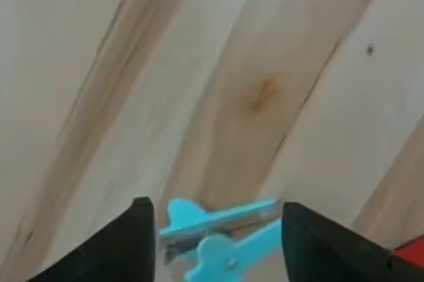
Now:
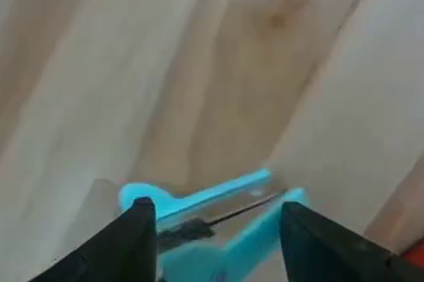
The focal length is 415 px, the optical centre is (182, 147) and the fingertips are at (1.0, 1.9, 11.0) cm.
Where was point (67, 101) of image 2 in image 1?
[119, 154]
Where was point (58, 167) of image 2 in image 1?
[112, 200]
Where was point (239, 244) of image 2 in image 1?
[247, 243]
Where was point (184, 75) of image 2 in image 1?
[197, 138]
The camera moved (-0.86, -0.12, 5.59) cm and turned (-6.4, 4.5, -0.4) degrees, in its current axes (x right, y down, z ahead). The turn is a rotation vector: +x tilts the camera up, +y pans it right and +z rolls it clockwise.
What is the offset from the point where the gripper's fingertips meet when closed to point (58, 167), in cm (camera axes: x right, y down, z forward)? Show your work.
Same point in image 1: (112, 200)
Lens distortion: small, but the parallax is too slight for a reliable depth
Depth ≈ 11.9 cm
Right of the camera = (x − centre x) × depth / focal length = (58 − 182) × 11.9 / 415 = -3.6 cm
Down from the camera = (y − centre y) × depth / focal length = (167 − 147) × 11.9 / 415 = 0.6 cm
From the fingertips = (right, down, depth) − fingertips = (-3.6, 0.6, 11.9) − (1.0, 1.9, 11.0) = (-4.6, -1.3, 0.9) cm
Would the fingertips close on that exact spot? maybe
